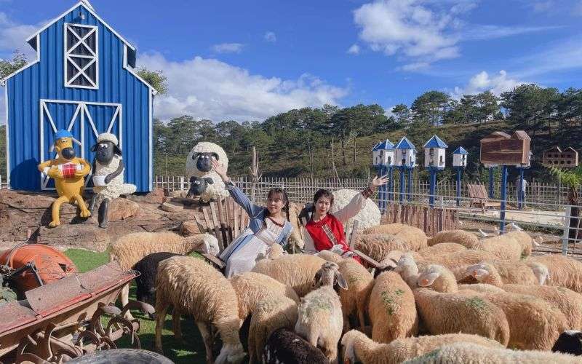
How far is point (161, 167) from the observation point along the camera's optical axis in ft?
163

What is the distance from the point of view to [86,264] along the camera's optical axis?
8.48m

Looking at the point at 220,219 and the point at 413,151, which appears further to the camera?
the point at 413,151

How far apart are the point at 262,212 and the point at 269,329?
2.40 meters

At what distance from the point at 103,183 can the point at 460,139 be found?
48087mm

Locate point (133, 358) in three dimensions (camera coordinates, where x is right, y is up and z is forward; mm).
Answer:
(-1093, -1224, 2945)

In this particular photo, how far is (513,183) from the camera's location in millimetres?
35594

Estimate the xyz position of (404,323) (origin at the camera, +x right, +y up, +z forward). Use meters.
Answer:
(1.06, -1.32, 3.96)

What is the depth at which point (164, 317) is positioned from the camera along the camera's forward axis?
4.77 m

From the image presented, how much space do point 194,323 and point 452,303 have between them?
3.54m

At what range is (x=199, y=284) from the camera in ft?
14.8

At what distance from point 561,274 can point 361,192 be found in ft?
9.96

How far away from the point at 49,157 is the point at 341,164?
132ft

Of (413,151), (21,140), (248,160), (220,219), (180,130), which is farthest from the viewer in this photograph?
(180,130)

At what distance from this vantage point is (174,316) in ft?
16.1

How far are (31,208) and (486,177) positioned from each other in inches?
1311

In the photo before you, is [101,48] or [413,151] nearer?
[101,48]

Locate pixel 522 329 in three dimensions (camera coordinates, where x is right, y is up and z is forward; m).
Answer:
(2.18, -1.39, 3.99)

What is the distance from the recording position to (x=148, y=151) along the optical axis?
12906 mm

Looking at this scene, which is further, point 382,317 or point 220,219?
point 220,219

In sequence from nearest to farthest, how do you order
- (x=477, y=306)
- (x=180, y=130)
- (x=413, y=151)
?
(x=477, y=306), (x=413, y=151), (x=180, y=130)

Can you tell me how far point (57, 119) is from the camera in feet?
39.4

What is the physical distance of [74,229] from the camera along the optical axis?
34.4 feet
